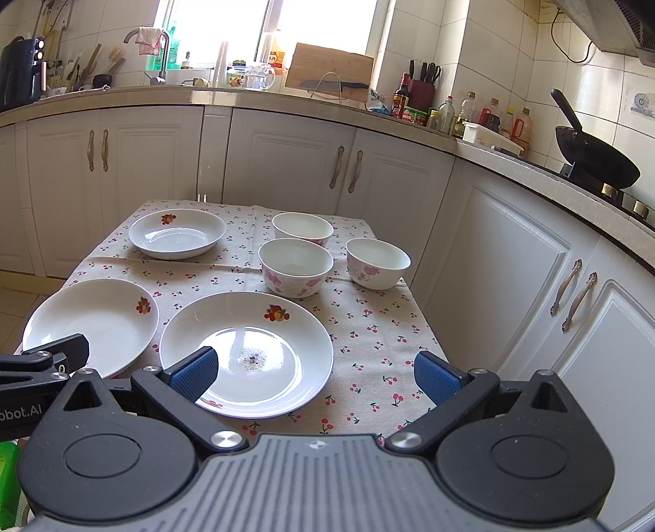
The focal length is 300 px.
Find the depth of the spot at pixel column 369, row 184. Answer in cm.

97.2 cm

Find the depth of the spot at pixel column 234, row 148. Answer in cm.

85.0 cm

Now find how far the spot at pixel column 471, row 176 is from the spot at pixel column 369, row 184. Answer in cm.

34.9 cm

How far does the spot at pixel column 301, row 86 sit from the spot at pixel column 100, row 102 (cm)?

80.3 cm

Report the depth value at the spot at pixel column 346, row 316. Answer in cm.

42.8 cm

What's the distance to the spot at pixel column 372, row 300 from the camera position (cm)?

47.2 cm

